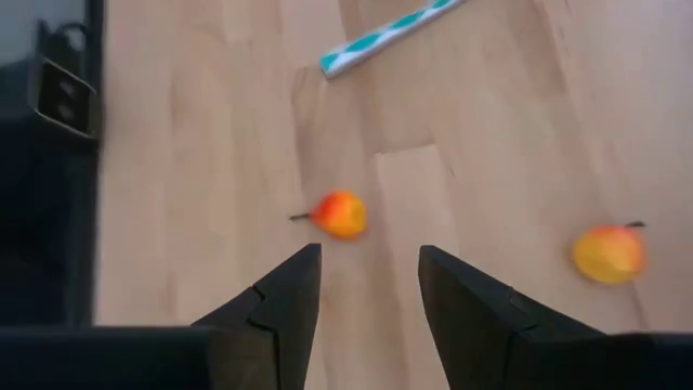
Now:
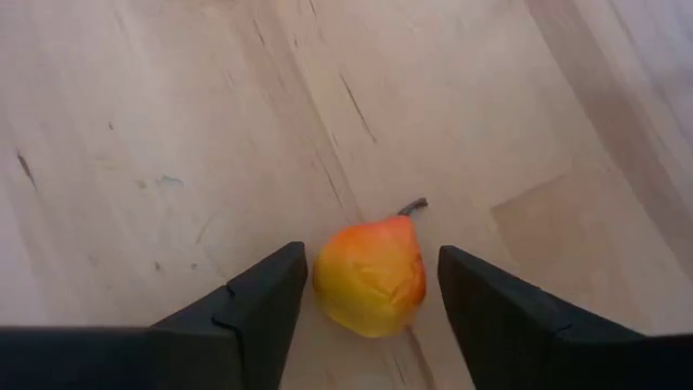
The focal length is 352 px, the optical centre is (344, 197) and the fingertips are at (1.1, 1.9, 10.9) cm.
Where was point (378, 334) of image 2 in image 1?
[612, 282]
